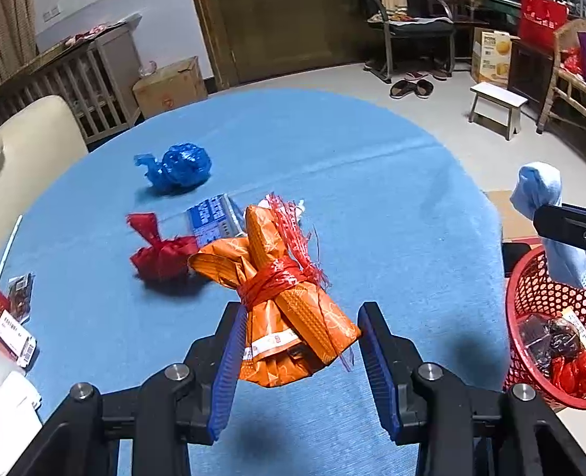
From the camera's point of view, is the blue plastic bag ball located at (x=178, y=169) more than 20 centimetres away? Yes.
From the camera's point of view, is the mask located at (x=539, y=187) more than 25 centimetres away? No.
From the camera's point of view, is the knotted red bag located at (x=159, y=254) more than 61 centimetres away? No.
